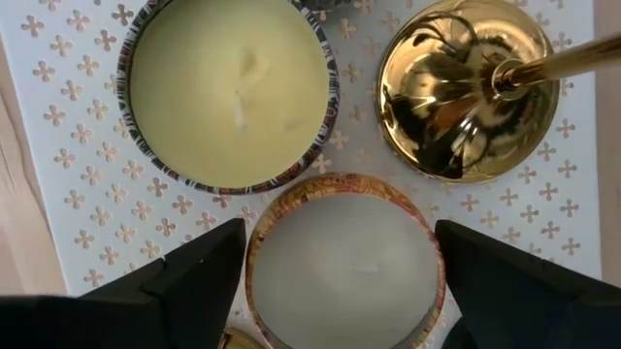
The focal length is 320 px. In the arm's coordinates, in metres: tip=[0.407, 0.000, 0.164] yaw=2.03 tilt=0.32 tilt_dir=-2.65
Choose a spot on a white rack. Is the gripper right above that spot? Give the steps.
White rack: pixel (68, 185)
Where the gripper would land: (342, 232)
Gap right in the picture ≈ -0.105 m
Gap up in the picture ≈ 0.016 m
Picture right, in the arm's axes = (cos(yaw), sin(yaw)) = (cos(2.03), sin(2.03)) = (-0.443, 0.896)
Picture up, in the arm's axes = (-sin(yaw), cos(yaw)) = (-0.896, -0.443)
Move = gap right · picture right + gap up · picture up = -0.105 · (-0.443, 0.896) + 0.016 · (-0.896, -0.443) = (0.032, -0.101) m
Goal = tip + move = (0.407, 0.000) + (0.032, -0.101) = (0.439, -0.101) m
Distance to move = √(0.032² + (-0.101)²) = 0.106 m
Lined up (within 0.02 m)? 0.106 ≥ 0.02, so no
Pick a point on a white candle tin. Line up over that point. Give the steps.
White candle tin: pixel (344, 258)
Where the gripper would land: (342, 232)
Gap right in the picture ≈ -0.001 m
Gap up in the picture ≈ -0.004 m
Picture right, in the arm's axes = (cos(yaw), sin(yaw)) = (cos(2.03), sin(2.03)) = (-0.443, 0.896)
Picture up, in the arm's axes = (-sin(yaw), cos(yaw)) = (-0.896, -0.443)
Move = gap right · picture right + gap up · picture up = -0.001 · (-0.443, 0.896) + (-0.004) · (-0.896, -0.443) = (0.004, 0.001) m
Goal = tip + move = (0.407, 0.000) + (0.004, 0.001) = (0.411, 0.001) m
Distance to move = √(0.004² + 0.001²) = 0.004 m
Already lined up (within 0.02 m)? 0.004 < 0.02, so yes
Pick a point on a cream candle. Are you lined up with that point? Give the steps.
Cream candle: pixel (228, 87)
Where the gripper would land: (342, 232)
Gap right in the picture ≈ -0.032 m
Gap up in the picture ≈ 0.045 m
Picture right, in the arm's axes = (cos(yaw), sin(yaw)) = (cos(2.03), sin(2.03)) = (-0.443, 0.896)
Picture up, in the arm's axes = (-sin(yaw), cos(yaw)) = (-0.896, -0.443)
Move = gap right · picture right + gap up · picture up = -0.032 · (-0.443, 0.896) + 0.045 · (-0.896, -0.443) = (-0.026, -0.049) m
Goal = tip + move = (0.407, 0.000) + (-0.026, -0.049) = (0.381, -0.049) m
Distance to move = √((-0.026)² + (-0.049)²) = 0.055 m
Lined up (within 0.02 m)? 0.055 ≥ 0.02, so no
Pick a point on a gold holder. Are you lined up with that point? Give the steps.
Gold holder: pixel (467, 92)
Where the gripper would land: (342, 232)
Gap right in the picture ≈ 0.041 m
Gap up in the picture ≈ 0.048 m
Picture right, in the arm's axes = (cos(yaw), sin(yaw)) = (cos(2.03), sin(2.03)) = (-0.443, 0.896)
Picture up, in the arm's axes = (-sin(yaw), cos(yaw)) = (-0.896, -0.443)
Move = gap right · picture right + gap up · picture up = 0.041 · (-0.443, 0.896) + 0.048 · (-0.896, -0.443) = (-0.061, 0.015) m
Goal = tip + move = (0.407, 0.000) + (-0.061, 0.015) = (0.346, 0.015) m
Distance to move = √((-0.061)² + 0.015²) = 0.063 m
Lined up (within 0.02 m)? 0.063 ≥ 0.02, so no
